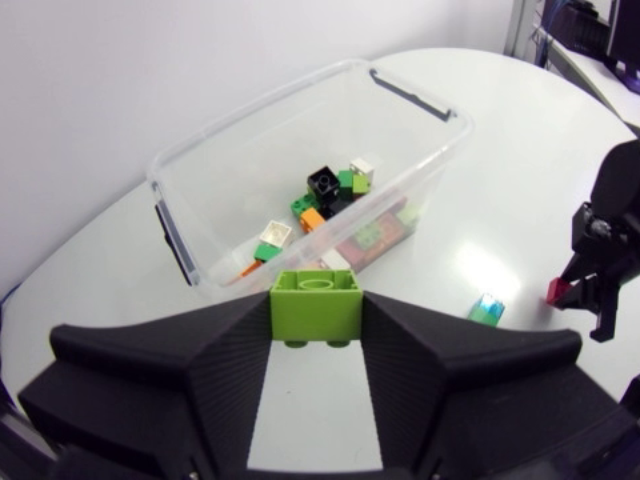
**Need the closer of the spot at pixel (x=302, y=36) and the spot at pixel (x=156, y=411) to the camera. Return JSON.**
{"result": "spot at pixel (x=156, y=411)"}

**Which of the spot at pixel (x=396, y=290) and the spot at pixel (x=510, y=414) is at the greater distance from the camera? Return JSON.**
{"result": "spot at pixel (x=396, y=290)"}

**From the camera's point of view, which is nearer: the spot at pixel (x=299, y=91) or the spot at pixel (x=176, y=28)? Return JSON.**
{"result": "spot at pixel (x=299, y=91)"}

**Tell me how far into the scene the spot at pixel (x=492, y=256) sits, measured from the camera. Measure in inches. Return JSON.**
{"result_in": 14.2}

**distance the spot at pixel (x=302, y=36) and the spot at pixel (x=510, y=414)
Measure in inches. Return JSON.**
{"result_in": 26.0}

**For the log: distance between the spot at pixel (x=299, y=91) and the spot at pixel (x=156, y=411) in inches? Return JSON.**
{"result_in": 13.2}

